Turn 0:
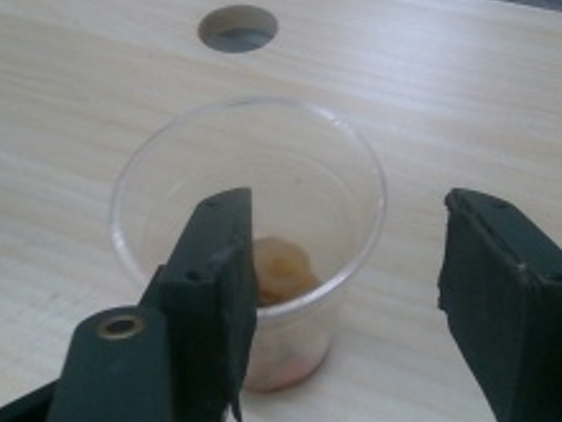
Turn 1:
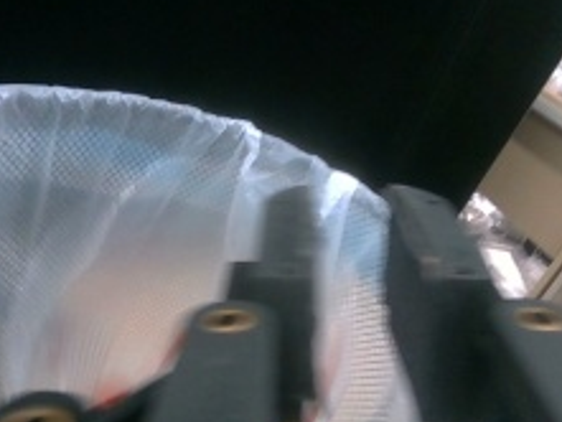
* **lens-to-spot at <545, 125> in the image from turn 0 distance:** 288mm
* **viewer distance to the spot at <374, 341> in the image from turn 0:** 221mm
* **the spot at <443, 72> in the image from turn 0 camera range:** 315mm
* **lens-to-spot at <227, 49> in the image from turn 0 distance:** 335mm
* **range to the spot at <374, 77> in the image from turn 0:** 314mm
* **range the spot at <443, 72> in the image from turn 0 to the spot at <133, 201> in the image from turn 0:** 227mm
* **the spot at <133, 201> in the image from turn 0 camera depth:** 150mm
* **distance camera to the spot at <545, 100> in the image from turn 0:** 299mm
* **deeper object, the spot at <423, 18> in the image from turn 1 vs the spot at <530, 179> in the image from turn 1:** the spot at <530, 179> in the image from turn 1
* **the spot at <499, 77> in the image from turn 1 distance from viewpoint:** 1206mm
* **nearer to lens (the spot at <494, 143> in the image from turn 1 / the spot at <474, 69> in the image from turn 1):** the spot at <474, 69> in the image from turn 1
